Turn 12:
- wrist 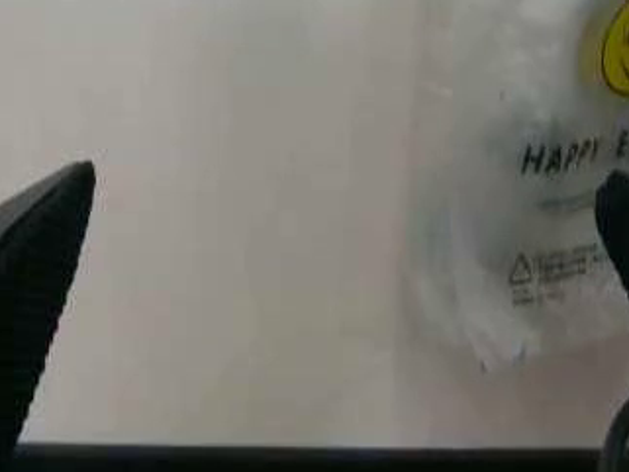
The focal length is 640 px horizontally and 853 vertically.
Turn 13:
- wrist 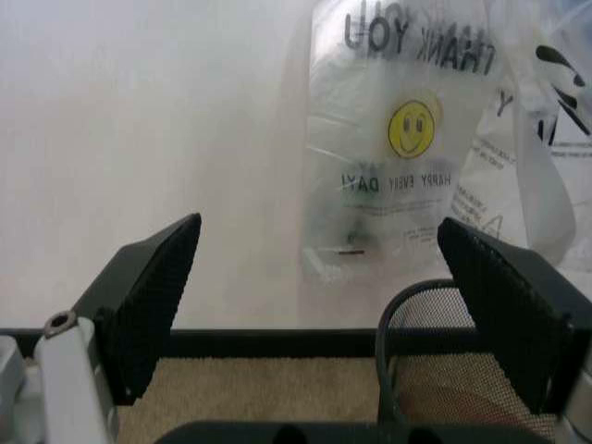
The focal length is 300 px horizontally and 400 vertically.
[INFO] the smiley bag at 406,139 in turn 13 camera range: 43.8cm.
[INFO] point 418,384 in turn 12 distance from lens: 59.7cm.
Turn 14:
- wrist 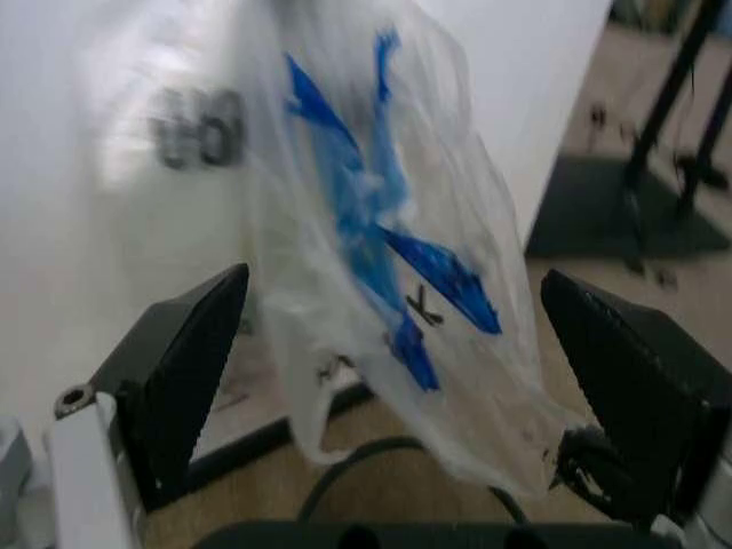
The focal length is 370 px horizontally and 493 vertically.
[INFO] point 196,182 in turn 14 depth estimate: 29.7cm.
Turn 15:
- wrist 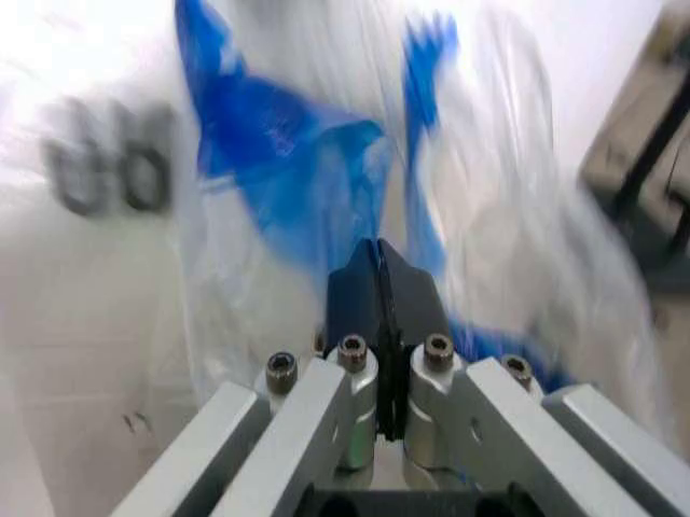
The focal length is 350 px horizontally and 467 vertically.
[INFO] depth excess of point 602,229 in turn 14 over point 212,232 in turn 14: 76.9cm.
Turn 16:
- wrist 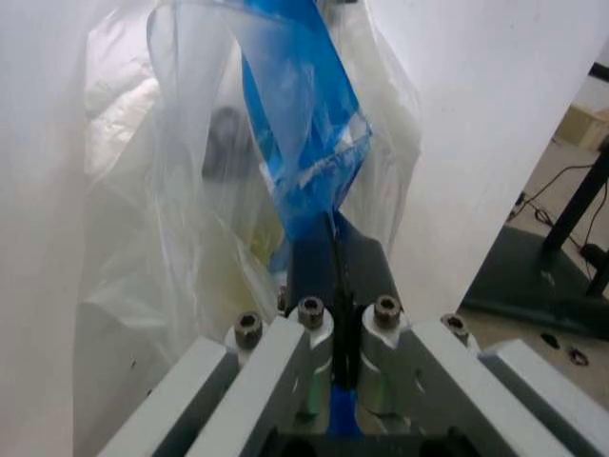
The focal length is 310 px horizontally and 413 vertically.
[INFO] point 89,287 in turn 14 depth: 35.8cm.
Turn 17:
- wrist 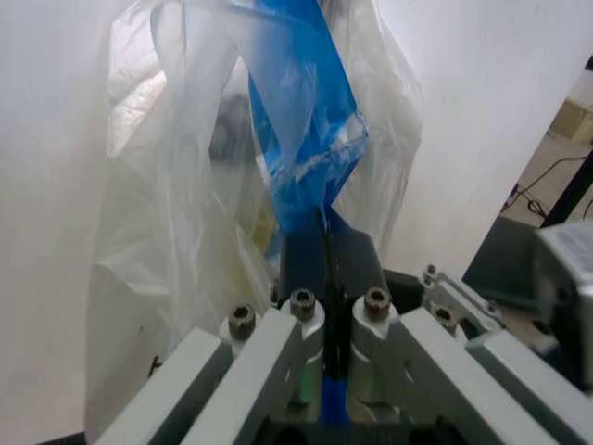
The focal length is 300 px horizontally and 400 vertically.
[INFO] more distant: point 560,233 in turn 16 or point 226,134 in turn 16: Point 560,233 in turn 16.
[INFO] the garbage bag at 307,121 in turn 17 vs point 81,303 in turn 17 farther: Point 81,303 in turn 17.
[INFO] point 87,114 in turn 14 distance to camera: 29.6cm.
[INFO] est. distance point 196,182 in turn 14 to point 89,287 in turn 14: 15.9cm.
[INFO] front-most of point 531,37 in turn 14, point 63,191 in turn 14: Point 63,191 in turn 14.
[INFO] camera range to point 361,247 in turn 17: 11.2cm.
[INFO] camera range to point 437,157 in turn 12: 44.2cm.
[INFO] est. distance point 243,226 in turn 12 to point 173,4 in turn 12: 14.9cm.
